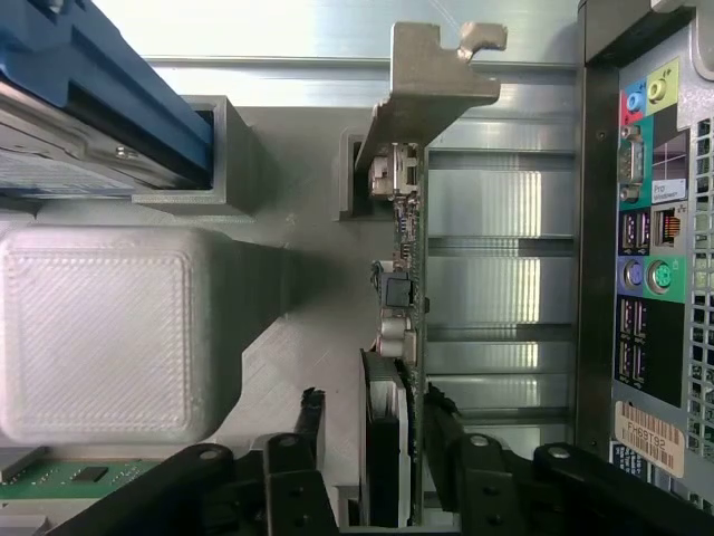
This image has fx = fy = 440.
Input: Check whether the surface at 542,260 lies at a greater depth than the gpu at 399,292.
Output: Yep.
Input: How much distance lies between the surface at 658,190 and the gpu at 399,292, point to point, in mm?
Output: 113 millimeters.
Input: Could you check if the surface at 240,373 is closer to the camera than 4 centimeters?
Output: Nope.
